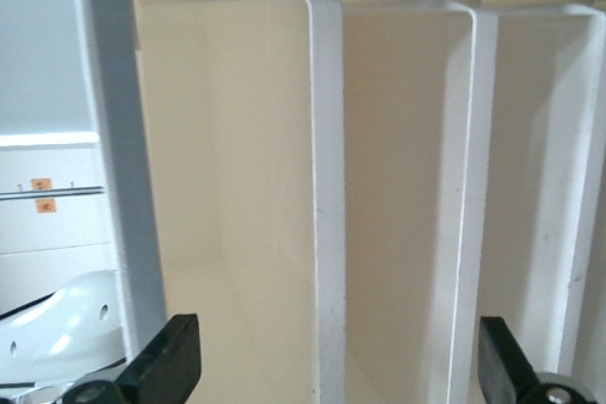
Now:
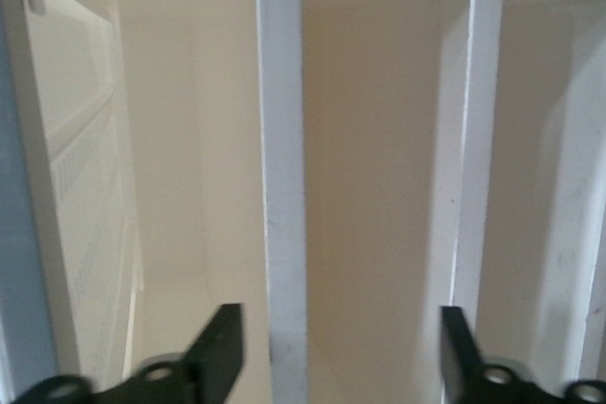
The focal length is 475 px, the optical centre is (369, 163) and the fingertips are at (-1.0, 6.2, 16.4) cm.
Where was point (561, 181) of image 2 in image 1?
[546, 171]
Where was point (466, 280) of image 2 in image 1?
[470, 254]
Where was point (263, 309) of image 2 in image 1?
[305, 300]
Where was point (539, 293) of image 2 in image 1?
[529, 264]
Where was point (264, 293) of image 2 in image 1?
[309, 284]
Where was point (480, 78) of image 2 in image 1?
[480, 91]
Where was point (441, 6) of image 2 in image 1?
[446, 29]
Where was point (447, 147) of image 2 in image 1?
[453, 146]
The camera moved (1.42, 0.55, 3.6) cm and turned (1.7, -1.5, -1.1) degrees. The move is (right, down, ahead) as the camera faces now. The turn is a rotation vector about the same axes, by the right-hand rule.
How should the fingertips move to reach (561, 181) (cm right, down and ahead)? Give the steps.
Match in image 1: (546, 171)
Lens distortion: small
Without the rotation = (546, 171) rotated by (-1.7, 1.5, 1.1) degrees = (560, 189)
Disparity in y = 189 - 181 = 8 px, too small to triangulate
Depth by eye: about 21.2 cm
Right of the camera = (x - centre x) * depth / focal length = (561 - 369) * 21.2 / 475 = 8.6 cm
Down from the camera = (y - centre y) * depth / focal length = (181 - 163) * 21.2 / 475 = 0.8 cm
From the fingertips = (right, down, depth) - fingertips = (8.6, 0.8, 21.2) - (-1.0, 6.2, 16.4) = (9.6, -5.4, 4.8) cm
Would closing now pinch that exact spot? no
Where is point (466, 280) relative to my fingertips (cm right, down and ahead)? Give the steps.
Match in image 1: (470, 254)
Lens distortion: small
Without the rotation = (470, 254) rotated by (-1.7, 1.5, 1.1) degrees = (482, 271)
Disparity in x = 482 - 466 = 16 px
Pixels from centre = 482 - 369 = 113 px
Depth = (focal length * move right - pixels from centre * move ahead) / disparity = (475 * 1.42 - 113 * 3.6) / 16 = (674.5 - 406.8) / 16 = 267.7 / 16 = 16.7 cm
Right of the camera = (x - centre x) * depth / focal length = (466 - 369) * 16.7 / 475 = 3.4 cm
Down from the camera = (y - centre y) * depth / focal length = (280 - 163) * 16.7 / 475 = 4.1 cm
From the fingertips = (right, down, depth) - fingertips = (3.4, 4.1, 16.7) - (-1.0, 6.2, 16.4) = (4.4, -2.1, 0.3) cm
Would closing now pinch that exact spot? no
